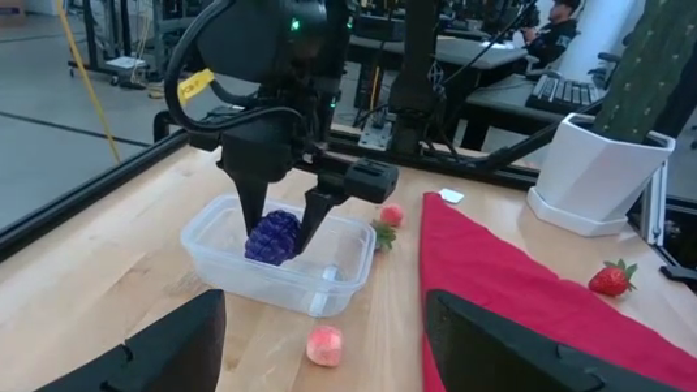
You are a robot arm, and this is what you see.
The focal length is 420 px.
How far away along the pointing direction is the pink fruit from the gripper fingertips?
A: 3 cm
B: 10 cm
C: 6 cm
D: 18 cm
Answer:
D: 18 cm
To line the tool tip up with the pink fruit, do you move up or down in the image?
A: down
B: up
Answer:
A: down
